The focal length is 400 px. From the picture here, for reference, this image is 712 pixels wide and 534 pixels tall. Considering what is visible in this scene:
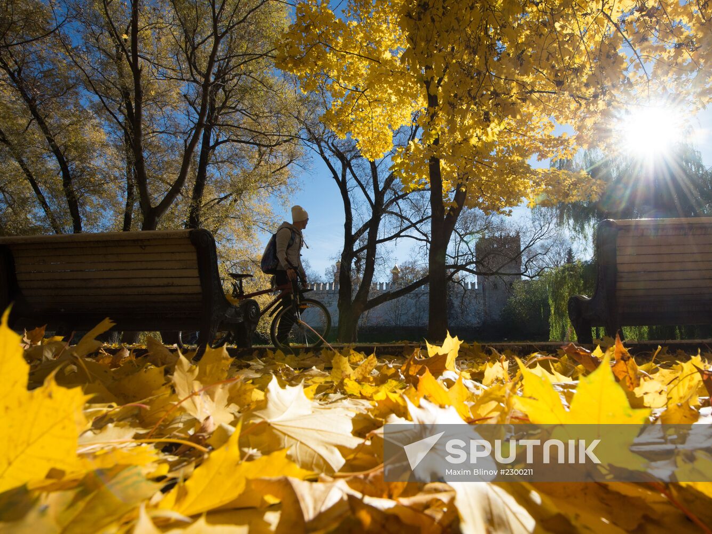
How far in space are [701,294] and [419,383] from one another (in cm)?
363

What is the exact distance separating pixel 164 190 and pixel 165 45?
501cm

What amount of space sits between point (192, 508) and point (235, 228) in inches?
646

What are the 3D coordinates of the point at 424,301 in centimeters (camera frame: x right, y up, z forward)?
(436, -222, 2524)

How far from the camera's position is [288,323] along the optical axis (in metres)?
5.63

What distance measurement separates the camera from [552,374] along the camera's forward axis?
105 cm

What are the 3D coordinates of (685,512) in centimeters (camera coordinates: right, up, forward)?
(31, -23, 37)

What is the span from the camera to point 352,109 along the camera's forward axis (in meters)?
7.40

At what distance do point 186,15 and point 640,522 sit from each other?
13.8m

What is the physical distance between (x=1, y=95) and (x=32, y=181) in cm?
290

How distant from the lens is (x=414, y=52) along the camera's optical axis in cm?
346

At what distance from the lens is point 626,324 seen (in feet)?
10.8

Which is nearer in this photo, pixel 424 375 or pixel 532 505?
pixel 532 505

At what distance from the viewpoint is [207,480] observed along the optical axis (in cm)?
34

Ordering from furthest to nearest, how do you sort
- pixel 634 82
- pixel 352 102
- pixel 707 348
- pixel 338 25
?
pixel 352 102, pixel 338 25, pixel 634 82, pixel 707 348

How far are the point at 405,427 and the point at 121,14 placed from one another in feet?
53.6

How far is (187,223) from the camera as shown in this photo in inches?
545

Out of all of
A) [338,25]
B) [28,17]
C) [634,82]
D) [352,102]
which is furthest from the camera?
[28,17]

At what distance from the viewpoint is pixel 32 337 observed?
1.53m

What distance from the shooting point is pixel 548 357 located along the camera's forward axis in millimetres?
1082

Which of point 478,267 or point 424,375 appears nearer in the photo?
point 424,375

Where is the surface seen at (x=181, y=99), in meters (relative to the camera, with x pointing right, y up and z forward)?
(-6.67, 6.42, 15.29)

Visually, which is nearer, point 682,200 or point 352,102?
point 352,102
